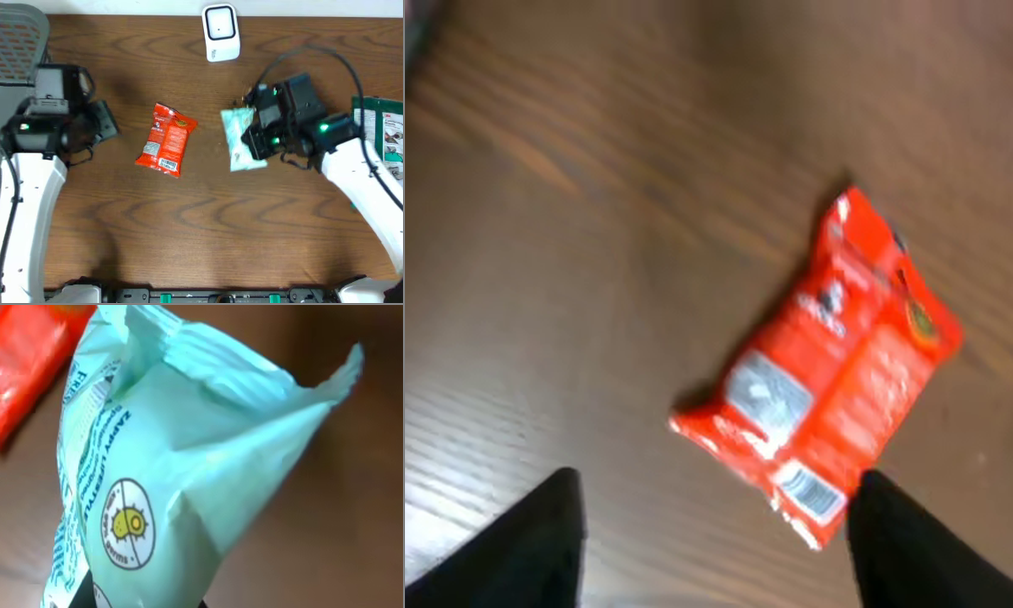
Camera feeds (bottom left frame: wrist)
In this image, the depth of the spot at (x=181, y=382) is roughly 8.7 cm.
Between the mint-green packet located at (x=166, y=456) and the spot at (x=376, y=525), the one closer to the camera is the mint-green packet located at (x=166, y=456).
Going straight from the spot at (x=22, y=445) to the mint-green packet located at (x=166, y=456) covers 23.4 cm.
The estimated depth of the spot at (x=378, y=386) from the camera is 25.0 cm.
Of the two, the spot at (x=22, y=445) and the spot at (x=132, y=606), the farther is the spot at (x=22, y=445).
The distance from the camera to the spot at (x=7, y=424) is 24.8 cm.
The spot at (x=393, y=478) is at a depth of 24.7 cm.
